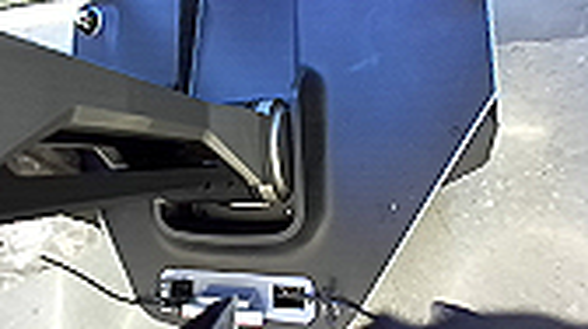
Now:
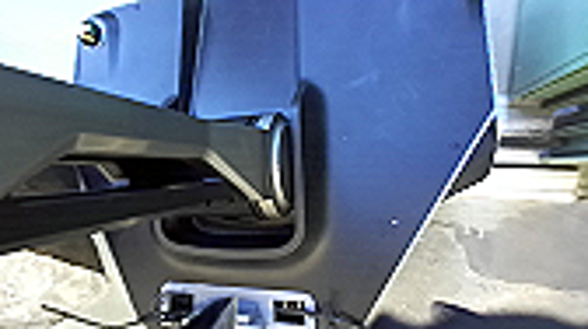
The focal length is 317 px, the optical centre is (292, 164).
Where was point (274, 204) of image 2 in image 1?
[274, 191]
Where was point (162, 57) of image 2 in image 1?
[160, 44]
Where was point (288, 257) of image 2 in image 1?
[286, 243]
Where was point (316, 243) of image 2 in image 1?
[316, 229]
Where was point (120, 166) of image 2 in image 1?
[120, 151]
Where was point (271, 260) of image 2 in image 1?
[269, 246]
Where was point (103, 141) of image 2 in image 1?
[99, 117]
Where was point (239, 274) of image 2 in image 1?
[238, 260]
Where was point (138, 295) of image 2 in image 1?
[138, 281]
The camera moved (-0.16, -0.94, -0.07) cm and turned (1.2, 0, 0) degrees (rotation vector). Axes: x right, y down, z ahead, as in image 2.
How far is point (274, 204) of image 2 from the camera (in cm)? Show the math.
Same point in image 1: (274, 191)
Lens distortion: small
Without the rotation = (274, 191) rotated by (-1.2, 0, 0) degrees = (274, 198)
Parallax in y = 198 - 204 = -6 px, too small to triangulate
Depth: about 34.3 cm
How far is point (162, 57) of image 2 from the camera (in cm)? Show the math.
Same point in image 1: (160, 44)
Lens distortion: small
Without the rotation = (160, 44) rotated by (-1.2, 0, 0) degrees = (161, 52)
Parallax in y = 52 - 57 = -5 px, too small to triangulate
Depth: about 51.2 cm
